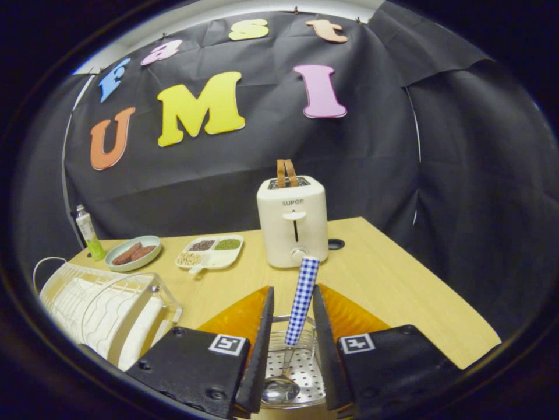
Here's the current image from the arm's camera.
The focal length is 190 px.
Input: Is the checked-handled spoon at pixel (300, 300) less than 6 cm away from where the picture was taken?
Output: No.
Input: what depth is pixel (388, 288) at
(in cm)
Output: 24.0
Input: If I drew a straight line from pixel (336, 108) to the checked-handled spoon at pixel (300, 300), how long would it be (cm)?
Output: 69.1
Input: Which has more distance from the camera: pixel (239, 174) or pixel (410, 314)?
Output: pixel (239, 174)
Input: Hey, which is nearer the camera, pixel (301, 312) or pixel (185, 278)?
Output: pixel (301, 312)
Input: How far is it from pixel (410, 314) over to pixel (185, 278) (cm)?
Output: 42.4
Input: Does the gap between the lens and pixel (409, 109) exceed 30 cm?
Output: Yes.
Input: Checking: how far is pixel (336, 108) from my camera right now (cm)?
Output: 56.0
